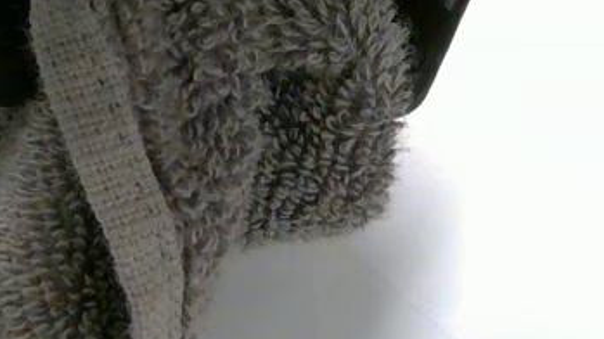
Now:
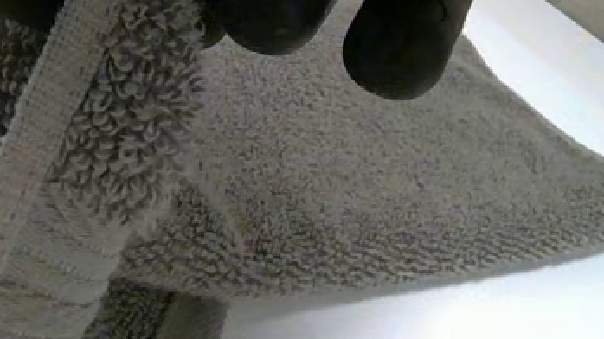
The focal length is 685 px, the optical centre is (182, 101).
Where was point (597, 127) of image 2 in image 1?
out of view
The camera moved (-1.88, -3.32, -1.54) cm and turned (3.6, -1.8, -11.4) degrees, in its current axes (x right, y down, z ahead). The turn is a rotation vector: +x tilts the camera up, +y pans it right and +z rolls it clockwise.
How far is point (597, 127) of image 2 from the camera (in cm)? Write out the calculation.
Match in image 1: out of view, so can't triangulate
Depth ≈ 46.9 cm
